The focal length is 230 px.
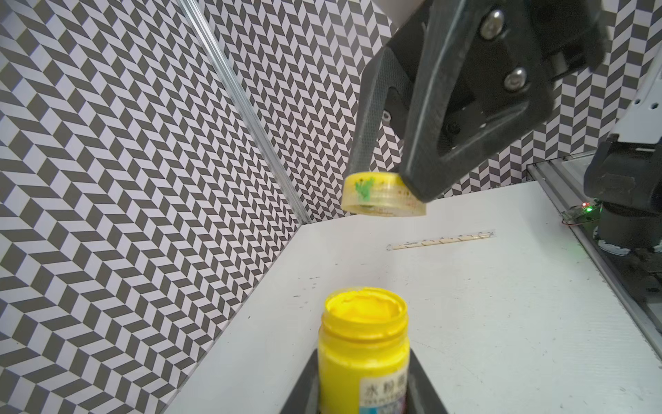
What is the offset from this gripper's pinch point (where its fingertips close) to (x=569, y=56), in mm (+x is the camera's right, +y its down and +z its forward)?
(89, -115, 0)

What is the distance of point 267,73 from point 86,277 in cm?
57.1

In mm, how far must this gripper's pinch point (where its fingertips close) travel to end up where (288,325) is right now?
423

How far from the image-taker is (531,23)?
0.281 ft

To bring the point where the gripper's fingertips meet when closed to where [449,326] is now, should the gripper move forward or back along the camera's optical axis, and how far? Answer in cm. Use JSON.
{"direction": "forward", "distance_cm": 24.9}

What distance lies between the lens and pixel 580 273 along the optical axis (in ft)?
1.088

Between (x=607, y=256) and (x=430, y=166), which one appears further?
(x=607, y=256)

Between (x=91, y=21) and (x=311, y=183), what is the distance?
0.541 meters

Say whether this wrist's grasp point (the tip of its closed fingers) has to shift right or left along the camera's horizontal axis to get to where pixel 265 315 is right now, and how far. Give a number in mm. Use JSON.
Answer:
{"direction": "left", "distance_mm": 193}

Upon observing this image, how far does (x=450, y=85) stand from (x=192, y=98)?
2.231ft

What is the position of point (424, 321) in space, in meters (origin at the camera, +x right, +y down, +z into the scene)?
(0.113, 0.145, 0.364)

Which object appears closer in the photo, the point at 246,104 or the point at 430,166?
the point at 430,166

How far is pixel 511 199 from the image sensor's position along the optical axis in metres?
0.510

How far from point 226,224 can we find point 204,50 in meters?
0.431

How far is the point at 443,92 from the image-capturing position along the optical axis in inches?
3.13

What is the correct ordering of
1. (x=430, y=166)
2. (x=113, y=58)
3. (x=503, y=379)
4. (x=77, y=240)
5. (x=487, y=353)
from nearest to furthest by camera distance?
(x=430, y=166)
(x=503, y=379)
(x=487, y=353)
(x=77, y=240)
(x=113, y=58)

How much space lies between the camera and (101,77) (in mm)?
416

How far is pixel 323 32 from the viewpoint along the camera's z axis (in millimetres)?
549

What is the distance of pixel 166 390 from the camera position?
436 millimetres

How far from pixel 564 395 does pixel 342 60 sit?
0.682 m

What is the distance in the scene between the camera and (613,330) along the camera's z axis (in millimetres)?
267

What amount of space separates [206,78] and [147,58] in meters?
0.129

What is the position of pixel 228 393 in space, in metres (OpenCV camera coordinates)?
(-0.216, 0.276, 0.400)

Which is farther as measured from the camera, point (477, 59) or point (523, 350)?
point (523, 350)

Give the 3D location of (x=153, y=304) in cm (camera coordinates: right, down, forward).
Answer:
(-37.8, 14.5, 43.9)

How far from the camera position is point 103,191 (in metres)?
0.399

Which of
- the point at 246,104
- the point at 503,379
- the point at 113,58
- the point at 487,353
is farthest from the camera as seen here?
the point at 246,104
